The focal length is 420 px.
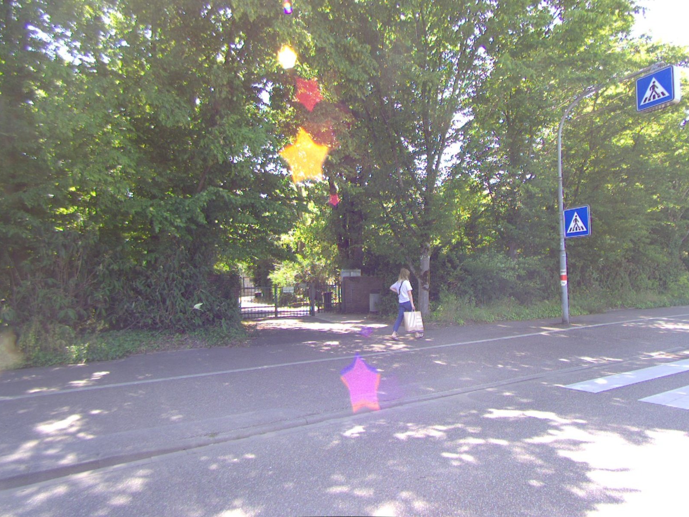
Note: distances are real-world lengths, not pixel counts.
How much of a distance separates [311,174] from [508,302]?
7.41 m

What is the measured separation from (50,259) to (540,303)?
44.9 ft

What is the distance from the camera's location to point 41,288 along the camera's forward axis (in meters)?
8.75

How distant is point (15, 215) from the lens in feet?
26.0

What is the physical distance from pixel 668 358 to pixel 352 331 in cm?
655

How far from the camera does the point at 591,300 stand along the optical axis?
1516 cm

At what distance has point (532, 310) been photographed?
1332 centimetres

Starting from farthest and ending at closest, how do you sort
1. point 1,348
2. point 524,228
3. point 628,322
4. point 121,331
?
point 524,228 > point 628,322 > point 121,331 > point 1,348

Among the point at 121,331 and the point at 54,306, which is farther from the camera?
the point at 121,331

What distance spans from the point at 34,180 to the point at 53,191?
1.09 meters

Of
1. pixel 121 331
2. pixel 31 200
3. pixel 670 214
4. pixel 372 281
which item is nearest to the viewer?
pixel 31 200

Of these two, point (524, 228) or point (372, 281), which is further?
point (372, 281)

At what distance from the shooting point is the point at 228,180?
1017 cm

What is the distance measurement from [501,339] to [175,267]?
290 inches

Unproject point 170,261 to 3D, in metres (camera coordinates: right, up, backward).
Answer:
(-3.71, -0.06, -9.07)

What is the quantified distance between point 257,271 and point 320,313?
2208 centimetres

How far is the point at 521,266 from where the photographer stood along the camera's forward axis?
543 inches

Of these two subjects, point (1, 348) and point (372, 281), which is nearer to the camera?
point (1, 348)

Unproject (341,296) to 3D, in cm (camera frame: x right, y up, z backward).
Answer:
(-13, -156, -1821)

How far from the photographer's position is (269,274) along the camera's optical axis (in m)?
30.2

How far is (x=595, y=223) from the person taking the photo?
1722 cm

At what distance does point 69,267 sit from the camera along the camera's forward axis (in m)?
8.86

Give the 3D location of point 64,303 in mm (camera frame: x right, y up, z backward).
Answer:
(-5716, -889, -8725)
